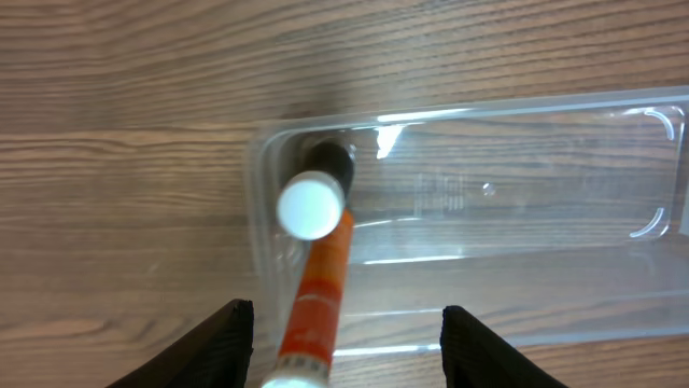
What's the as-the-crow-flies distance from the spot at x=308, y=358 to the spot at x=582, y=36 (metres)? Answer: 0.282
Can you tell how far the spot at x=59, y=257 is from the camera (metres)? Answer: 0.287
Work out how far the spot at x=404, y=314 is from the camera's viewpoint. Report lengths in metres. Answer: 0.302
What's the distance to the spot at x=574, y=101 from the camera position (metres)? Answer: 0.261
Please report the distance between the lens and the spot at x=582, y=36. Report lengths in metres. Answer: 0.250
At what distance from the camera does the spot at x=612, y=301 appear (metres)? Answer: 0.300
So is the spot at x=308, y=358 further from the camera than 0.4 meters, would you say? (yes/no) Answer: no
